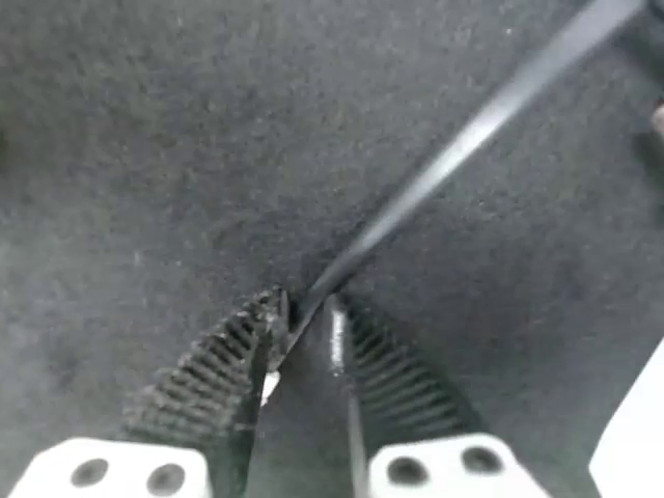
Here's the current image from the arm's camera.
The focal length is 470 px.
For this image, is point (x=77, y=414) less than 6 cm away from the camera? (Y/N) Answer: N.
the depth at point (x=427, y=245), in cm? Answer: 10.4 cm from the camera.
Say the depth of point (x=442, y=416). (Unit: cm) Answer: Maybe 8.6 cm.
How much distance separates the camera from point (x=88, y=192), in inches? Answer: About 4.1 in from the camera.
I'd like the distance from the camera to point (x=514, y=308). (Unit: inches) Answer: Approximately 4.3 in.
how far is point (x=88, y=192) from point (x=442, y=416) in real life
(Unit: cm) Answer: Looks like 8.7 cm.
